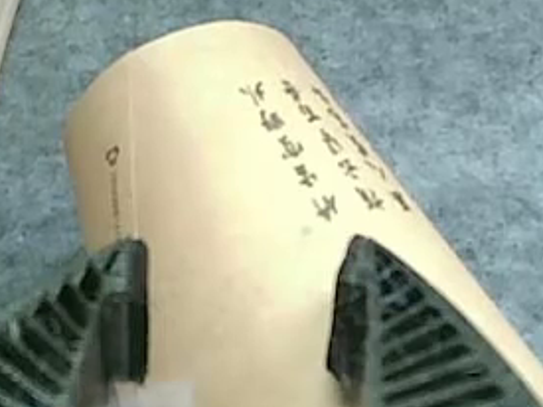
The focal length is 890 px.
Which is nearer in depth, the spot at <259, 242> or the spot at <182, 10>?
The spot at <259, 242>.
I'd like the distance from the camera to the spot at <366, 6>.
About 238 mm.
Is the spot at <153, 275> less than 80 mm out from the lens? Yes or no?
No.
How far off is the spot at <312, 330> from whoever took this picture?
About 126 mm.
